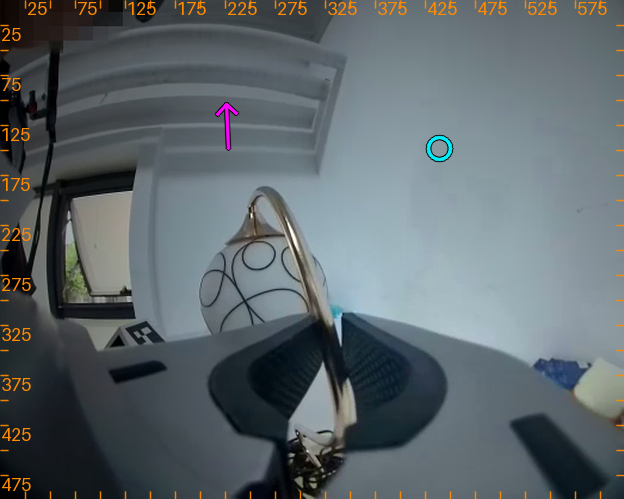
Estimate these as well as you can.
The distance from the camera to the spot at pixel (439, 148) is fourteen inches.
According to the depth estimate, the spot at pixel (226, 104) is thirty-one inches from the camera.
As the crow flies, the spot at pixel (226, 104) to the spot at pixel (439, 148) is forty-three inches.
